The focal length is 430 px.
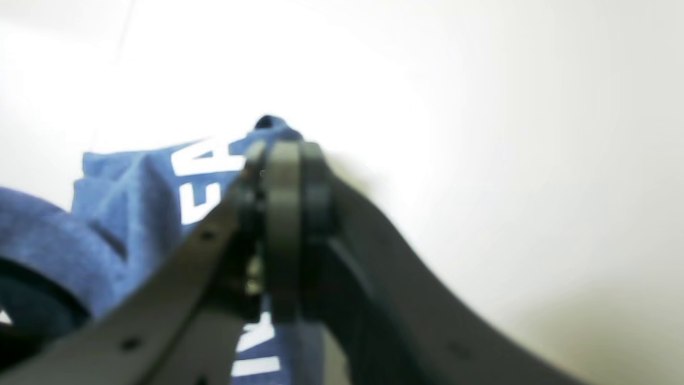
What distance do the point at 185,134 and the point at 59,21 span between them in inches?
7.87

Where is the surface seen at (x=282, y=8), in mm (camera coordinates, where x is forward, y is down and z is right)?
(279, -120, -39)

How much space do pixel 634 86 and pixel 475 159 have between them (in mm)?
72

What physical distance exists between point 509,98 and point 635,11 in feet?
0.208

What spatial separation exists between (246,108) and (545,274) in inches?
7.52

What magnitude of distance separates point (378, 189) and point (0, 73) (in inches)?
15.38

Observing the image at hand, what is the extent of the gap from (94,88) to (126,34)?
0.051 metres

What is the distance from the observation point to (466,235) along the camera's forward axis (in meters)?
0.215

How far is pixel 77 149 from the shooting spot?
1.046 feet

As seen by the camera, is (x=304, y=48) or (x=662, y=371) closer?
(x=662, y=371)

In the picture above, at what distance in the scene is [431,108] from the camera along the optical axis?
9.20 inches

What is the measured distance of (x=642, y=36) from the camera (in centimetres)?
20.8

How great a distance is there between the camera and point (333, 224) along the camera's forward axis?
92 mm

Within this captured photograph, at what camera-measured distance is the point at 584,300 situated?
0.195 metres

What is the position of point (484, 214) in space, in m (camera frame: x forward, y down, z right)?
(0.215, 0.010, 0.067)

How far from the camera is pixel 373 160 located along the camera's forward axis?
0.239 m

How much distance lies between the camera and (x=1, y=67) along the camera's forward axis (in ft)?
1.239

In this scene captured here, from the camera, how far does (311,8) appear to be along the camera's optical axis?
0.271 m

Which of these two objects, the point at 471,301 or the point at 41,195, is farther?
the point at 41,195

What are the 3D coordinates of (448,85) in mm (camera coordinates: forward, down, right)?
(233, -56, 54)

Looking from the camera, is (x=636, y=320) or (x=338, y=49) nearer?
(x=636, y=320)
